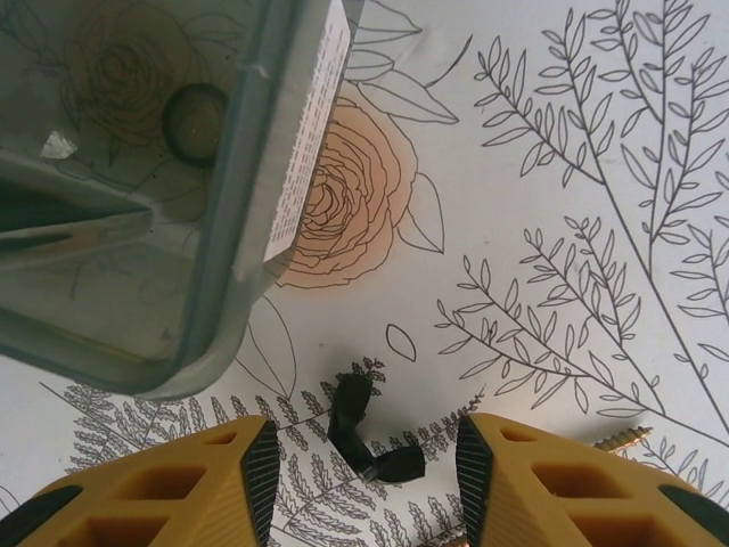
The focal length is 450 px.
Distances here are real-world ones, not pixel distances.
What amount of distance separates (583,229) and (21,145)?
11.4cm

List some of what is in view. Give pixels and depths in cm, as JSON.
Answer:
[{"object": "box", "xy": [268, 217], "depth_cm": 4.6}]

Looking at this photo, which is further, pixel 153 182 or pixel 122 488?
pixel 153 182

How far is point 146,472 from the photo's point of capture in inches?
2.70

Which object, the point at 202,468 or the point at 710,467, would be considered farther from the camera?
the point at 710,467

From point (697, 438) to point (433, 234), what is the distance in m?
0.070

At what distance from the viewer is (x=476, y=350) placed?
0.093 metres

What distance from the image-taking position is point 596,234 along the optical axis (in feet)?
0.282

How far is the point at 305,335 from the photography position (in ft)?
0.313

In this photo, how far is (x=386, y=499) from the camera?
0.334 ft

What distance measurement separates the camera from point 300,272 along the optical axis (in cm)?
9.3

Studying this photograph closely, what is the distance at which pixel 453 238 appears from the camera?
0.089m

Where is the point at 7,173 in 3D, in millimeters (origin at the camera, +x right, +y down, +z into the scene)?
(-71, -20, 88)

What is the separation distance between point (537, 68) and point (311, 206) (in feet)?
0.161

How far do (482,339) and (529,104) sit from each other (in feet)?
0.151

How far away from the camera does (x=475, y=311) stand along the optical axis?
9.1cm

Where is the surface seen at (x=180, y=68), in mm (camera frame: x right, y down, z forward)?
(-35, -39, 85)

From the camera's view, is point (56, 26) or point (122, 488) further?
point (56, 26)
